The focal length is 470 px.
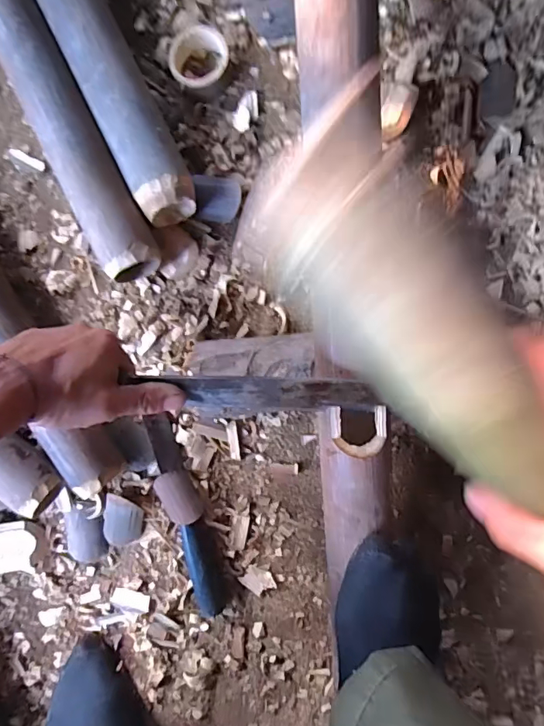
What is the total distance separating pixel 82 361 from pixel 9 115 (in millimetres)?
325

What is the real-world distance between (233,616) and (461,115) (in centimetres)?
54.7

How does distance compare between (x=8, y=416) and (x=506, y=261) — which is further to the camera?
(x=506, y=261)

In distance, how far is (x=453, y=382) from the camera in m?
0.224

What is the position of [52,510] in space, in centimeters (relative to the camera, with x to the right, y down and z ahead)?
(-23.2, 15.6, 50.0)

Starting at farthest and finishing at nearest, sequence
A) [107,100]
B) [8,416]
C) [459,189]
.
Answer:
[459,189] → [107,100] → [8,416]

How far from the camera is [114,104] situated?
16.32 inches

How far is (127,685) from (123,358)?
14.67 inches

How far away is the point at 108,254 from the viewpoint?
1.359 feet

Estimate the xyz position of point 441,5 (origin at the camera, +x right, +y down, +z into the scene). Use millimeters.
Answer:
(158, -335, 444)

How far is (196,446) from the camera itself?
1.586 feet

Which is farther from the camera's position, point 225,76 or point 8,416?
point 225,76

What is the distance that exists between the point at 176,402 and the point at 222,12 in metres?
0.396

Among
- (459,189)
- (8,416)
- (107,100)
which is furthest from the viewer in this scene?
(459,189)

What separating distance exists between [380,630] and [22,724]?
42.7cm

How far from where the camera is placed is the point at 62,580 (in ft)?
1.653

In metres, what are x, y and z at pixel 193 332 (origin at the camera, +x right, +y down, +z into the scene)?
(-0.078, -0.030, 0.472)

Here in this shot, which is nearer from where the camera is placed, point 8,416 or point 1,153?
point 8,416

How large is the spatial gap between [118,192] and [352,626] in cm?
41.3

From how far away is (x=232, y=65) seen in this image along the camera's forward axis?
0.470 metres

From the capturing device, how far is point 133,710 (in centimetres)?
49.8

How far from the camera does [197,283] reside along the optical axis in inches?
18.71

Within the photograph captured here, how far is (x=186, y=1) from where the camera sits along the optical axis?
1.548 feet
